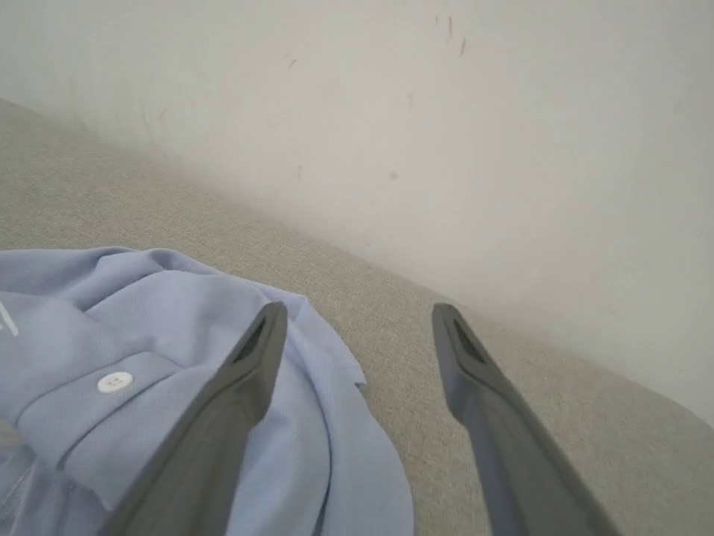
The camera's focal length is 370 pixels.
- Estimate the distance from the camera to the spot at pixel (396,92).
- Approximately 0.394 meters.
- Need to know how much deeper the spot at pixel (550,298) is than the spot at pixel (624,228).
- Looks like 0.064 meters.
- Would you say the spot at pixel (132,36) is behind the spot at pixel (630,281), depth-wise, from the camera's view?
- Yes.
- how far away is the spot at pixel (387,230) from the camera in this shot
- Roughly 0.476 meters.
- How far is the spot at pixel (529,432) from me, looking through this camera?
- The camera is 0.067 meters from the spot at pixel (529,432).
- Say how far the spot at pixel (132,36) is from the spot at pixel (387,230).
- ~0.422 meters
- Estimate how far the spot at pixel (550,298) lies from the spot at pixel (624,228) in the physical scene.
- Roughly 0.107 meters.
